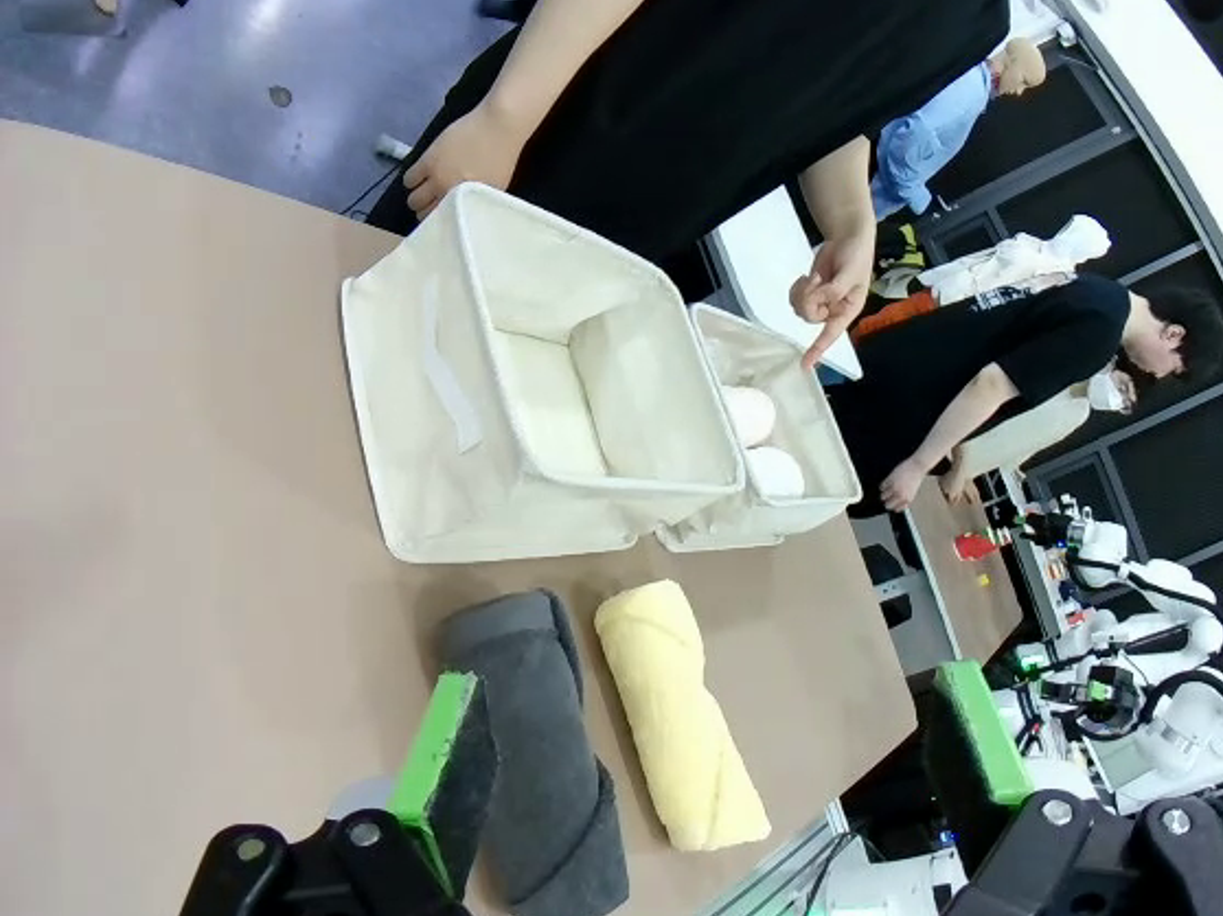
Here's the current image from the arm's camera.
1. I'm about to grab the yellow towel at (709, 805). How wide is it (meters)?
0.070
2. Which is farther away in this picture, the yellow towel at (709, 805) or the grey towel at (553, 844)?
yellow towel
